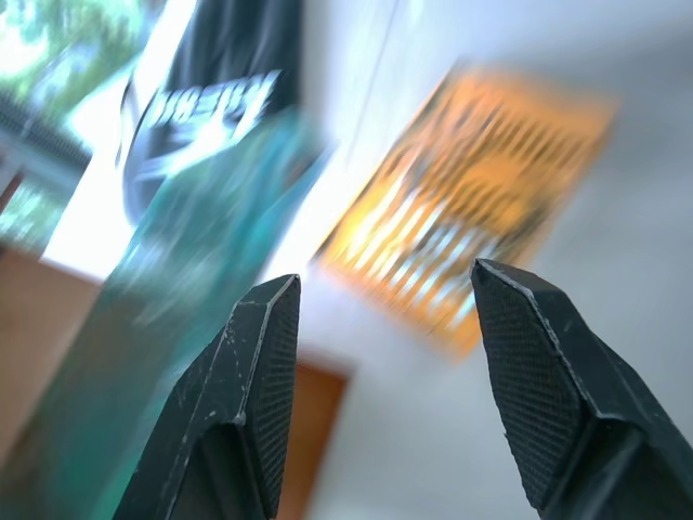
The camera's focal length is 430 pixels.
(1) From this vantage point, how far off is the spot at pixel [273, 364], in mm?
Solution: 74 mm
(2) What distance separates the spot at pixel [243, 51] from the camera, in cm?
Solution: 49.2 cm
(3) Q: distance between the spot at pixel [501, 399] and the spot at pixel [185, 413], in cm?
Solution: 5.9 cm
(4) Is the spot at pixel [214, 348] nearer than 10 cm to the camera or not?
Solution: yep
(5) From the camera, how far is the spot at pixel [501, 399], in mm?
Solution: 85 mm
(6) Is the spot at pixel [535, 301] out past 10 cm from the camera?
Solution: nope
